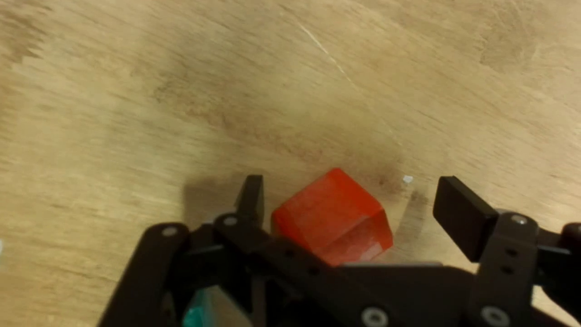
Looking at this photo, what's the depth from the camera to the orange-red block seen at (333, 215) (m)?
0.139 metres
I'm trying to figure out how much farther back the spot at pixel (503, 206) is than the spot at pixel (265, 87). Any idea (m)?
0.033 metres
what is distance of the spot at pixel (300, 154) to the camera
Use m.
0.159 metres
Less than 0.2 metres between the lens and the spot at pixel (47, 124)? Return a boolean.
true
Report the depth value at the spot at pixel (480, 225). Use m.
0.128 metres
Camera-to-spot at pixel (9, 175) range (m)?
0.138 metres
